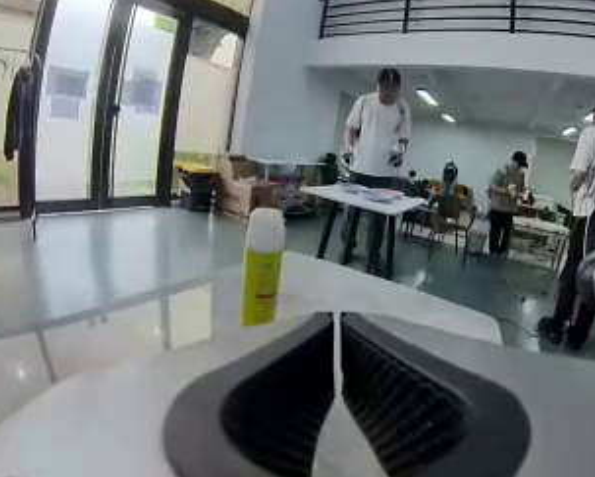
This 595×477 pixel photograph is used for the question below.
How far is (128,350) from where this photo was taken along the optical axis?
0.456m

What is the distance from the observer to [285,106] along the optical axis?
4.272 metres

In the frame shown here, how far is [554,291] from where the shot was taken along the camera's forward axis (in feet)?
7.582

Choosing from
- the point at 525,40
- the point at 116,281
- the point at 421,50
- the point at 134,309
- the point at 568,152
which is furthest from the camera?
the point at 568,152

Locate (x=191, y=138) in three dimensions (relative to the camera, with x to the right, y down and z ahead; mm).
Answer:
(-1404, -1249, 3629)

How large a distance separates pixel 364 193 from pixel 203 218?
7.010ft

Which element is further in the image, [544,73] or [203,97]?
[203,97]

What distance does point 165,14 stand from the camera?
2699mm

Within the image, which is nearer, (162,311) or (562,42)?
(162,311)

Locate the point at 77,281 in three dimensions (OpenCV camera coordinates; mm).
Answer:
(-1435, 339, 1790)

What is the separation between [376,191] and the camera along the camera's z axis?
212.4cm

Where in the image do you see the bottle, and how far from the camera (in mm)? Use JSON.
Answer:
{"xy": [264, 267], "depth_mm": 434}

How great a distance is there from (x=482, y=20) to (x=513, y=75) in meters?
0.895

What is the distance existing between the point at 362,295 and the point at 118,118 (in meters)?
3.292

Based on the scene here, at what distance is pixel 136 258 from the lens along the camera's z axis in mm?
2297

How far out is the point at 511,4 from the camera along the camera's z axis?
2335mm

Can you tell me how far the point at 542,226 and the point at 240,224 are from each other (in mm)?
3290

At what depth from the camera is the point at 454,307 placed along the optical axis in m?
0.694
